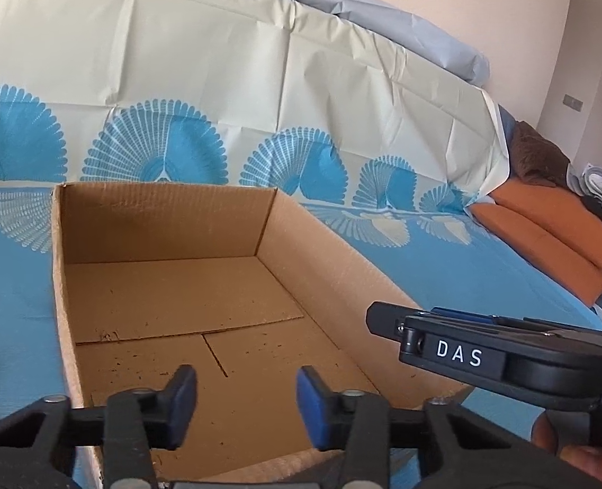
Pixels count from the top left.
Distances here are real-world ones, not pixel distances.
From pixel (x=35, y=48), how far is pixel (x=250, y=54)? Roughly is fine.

About 394 millimetres

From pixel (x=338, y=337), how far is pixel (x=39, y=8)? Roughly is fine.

About 662 millimetres

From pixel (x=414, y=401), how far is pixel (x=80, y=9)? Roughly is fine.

About 718 millimetres

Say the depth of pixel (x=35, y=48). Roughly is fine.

About 458 millimetres

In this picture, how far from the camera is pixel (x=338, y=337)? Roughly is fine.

About 428 millimetres

